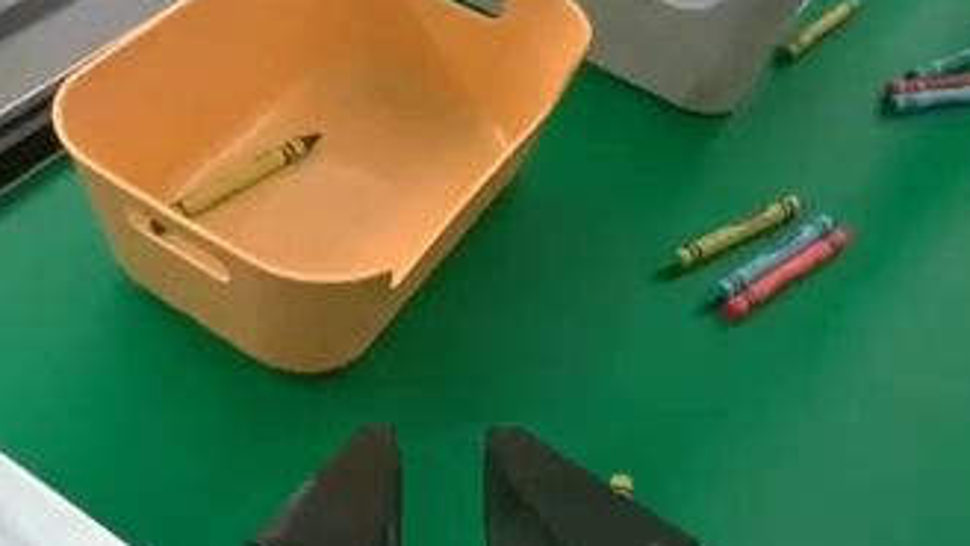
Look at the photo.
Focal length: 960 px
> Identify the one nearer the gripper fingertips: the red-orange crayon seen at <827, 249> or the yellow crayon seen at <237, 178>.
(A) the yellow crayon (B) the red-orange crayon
(A) the yellow crayon
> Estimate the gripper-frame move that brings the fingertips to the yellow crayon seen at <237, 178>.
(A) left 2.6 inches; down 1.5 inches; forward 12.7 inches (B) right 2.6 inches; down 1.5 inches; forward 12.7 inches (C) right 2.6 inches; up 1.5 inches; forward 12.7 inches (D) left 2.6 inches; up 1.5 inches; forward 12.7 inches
(A) left 2.6 inches; down 1.5 inches; forward 12.7 inches
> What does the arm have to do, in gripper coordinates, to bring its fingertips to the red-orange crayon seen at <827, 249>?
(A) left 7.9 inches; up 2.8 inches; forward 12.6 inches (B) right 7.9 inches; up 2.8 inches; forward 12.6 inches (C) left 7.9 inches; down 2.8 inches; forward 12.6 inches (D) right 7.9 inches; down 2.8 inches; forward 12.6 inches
(D) right 7.9 inches; down 2.8 inches; forward 12.6 inches
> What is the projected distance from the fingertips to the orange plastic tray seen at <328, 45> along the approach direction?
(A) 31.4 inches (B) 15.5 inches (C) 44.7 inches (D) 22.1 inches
(B) 15.5 inches
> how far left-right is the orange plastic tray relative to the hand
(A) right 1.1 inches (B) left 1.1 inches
(B) left 1.1 inches
